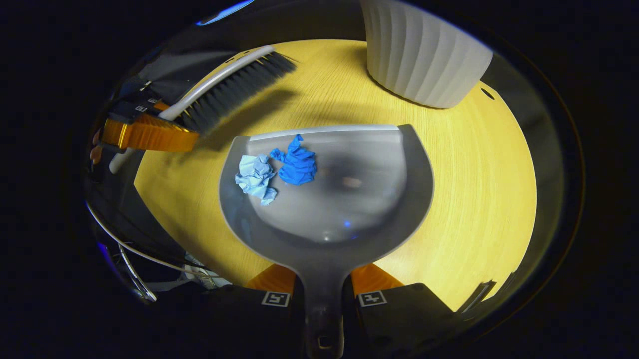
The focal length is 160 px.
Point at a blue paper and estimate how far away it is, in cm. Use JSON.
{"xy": [298, 170], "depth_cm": 15.3}
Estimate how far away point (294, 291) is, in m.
0.072
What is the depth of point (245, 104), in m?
0.231
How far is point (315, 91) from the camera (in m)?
0.214
